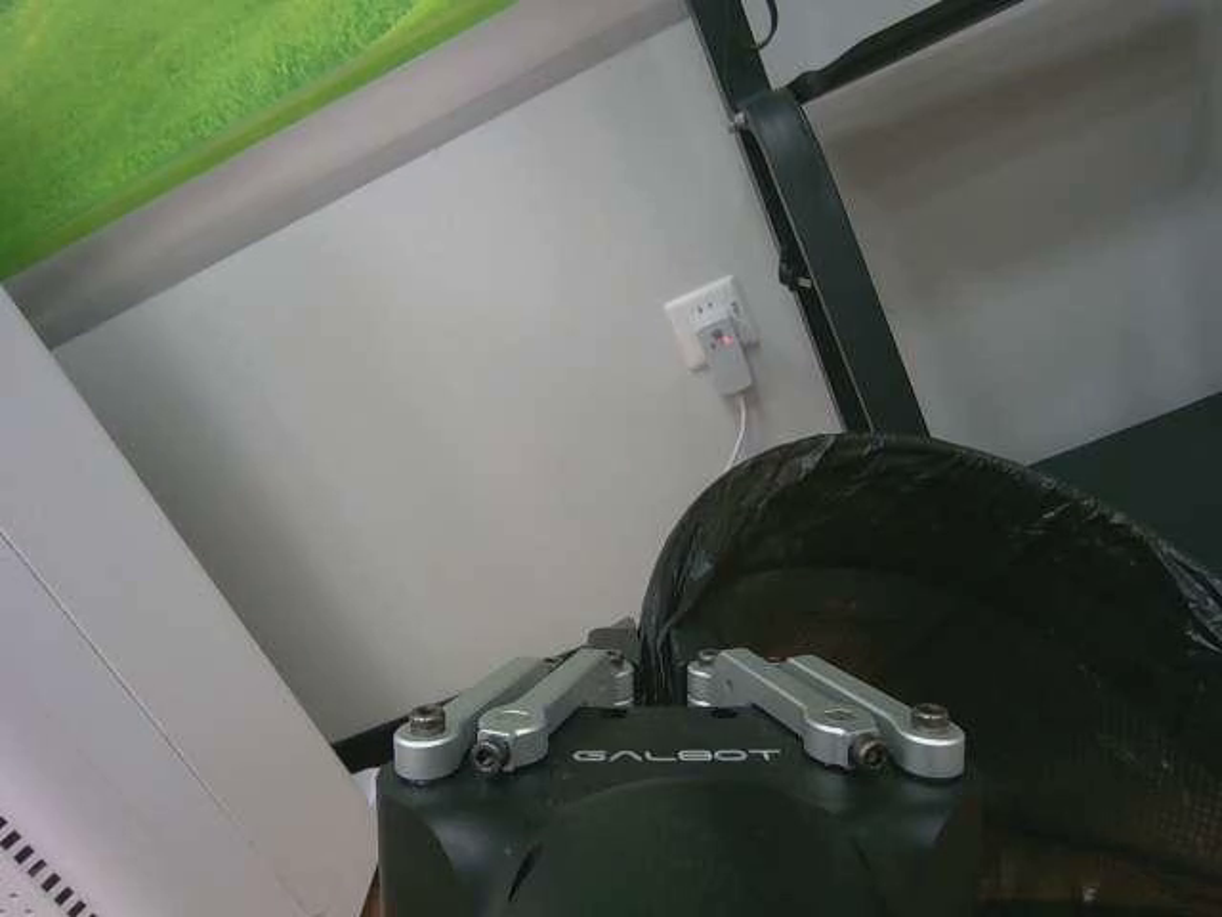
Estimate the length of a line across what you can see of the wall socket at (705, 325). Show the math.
True size ≈ 8.4 cm
Opposite edges: (677, 338), (745, 308)
Size in the image = √((745 - 677)² + (338 - 308)²) = 74 px
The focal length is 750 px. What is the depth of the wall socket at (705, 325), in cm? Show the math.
Depth = focal length · true size / size in the image = 750 · 8.4 / 74 = 85.1 cm
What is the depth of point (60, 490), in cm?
61.3
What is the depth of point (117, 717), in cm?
57.7
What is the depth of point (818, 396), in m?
0.897
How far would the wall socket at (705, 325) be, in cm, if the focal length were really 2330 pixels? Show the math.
Depth = focal length · true size / size in the image = 2330 · 8.4 / 74 = 264.5 cm
